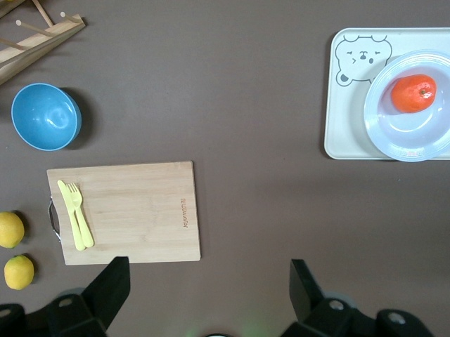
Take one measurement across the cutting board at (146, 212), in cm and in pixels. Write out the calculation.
Actual size ≈ 32.3 cm
Edges: (59, 218), (195, 210)
Size in pixels = √((195 - 59)² + (218 - 210)²) = 136 px
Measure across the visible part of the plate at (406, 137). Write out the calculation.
Actual size ≈ 22.3 cm
Edges: (407, 53), (407, 161)
Size in pixels = 161 - 53 = 108 px
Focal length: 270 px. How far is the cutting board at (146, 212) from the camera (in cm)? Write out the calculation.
Depth = focal length × actual size / size in pixels = 270 × 32.3 / 136 = 64.1 cm
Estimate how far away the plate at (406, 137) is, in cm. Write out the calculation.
Depth = focal length × actual size / size in pixels = 270 × 22.3 / 108 = 55.8 cm
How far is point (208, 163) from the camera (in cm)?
61.0
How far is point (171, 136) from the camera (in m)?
0.600
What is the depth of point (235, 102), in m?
0.583
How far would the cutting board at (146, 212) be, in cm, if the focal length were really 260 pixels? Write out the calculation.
Depth = focal length × actual size / size in pixels = 260 × 32.3 / 136 = 61.8 cm
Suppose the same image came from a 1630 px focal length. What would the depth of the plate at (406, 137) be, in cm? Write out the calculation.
Depth = focal length × actual size / size in pixels = 1630 × 22.3 / 108 = 336.6 cm
